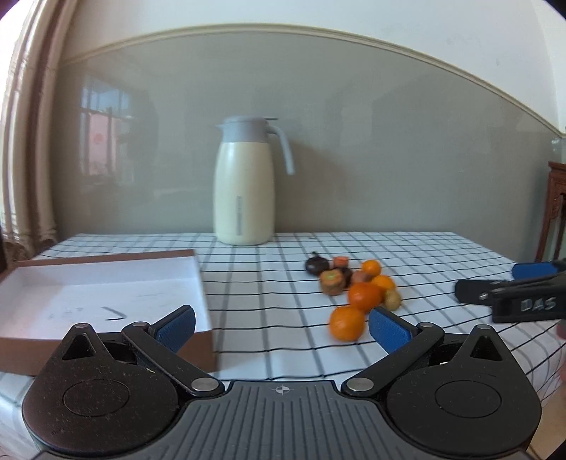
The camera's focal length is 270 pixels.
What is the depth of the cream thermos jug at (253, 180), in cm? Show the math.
Real size ≈ 27.3 cm
Edges: (249, 245), (258, 117)
Size in the image = √((258 - 249)² + (245 - 117)²) = 128 px
Depth = focal length × real size / size in the image = 270 × 27.3 / 128 = 57.6 cm
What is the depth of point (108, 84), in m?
0.525
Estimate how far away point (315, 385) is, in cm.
6.1
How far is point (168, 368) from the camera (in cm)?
6.6
